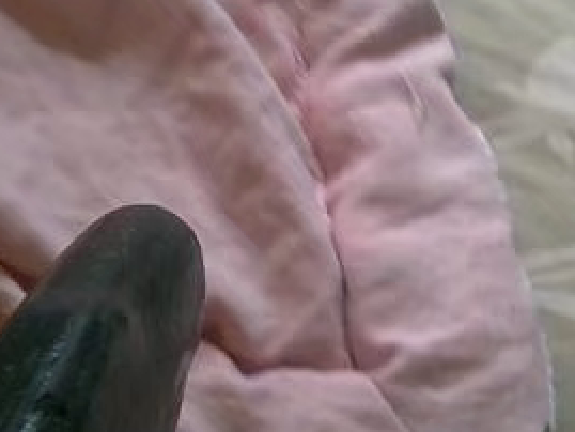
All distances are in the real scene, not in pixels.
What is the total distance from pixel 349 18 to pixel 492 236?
7.4 cm

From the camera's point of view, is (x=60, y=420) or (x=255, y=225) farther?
(x=255, y=225)

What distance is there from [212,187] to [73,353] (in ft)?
0.432

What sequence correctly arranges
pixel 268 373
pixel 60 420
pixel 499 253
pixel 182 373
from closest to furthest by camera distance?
pixel 60 420, pixel 182 373, pixel 268 373, pixel 499 253

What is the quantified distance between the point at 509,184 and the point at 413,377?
0.255ft

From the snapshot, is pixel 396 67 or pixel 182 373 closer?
pixel 182 373

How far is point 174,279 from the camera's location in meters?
0.097

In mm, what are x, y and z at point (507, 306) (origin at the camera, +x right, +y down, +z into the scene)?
(52, 21, 199)

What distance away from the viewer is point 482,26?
27.0cm

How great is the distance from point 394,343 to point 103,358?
0.121 metres

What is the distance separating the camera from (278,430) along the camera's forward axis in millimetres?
174

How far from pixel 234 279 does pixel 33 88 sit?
65mm

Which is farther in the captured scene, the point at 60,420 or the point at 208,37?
the point at 208,37

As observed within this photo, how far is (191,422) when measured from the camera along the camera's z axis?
17.3 cm

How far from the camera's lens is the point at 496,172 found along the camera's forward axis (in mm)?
229

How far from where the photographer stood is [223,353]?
183 millimetres

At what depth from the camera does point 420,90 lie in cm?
23.2

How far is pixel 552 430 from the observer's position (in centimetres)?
19.4

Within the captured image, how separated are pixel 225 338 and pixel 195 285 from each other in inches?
3.16

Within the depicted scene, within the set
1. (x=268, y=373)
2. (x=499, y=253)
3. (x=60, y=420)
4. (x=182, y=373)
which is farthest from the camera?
(x=499, y=253)

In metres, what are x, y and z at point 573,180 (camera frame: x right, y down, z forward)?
(0.081, -0.010, 0.239)

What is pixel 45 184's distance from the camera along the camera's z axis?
0.191m

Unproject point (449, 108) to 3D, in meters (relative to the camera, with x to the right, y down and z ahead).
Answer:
(0.044, -0.030, 0.233)
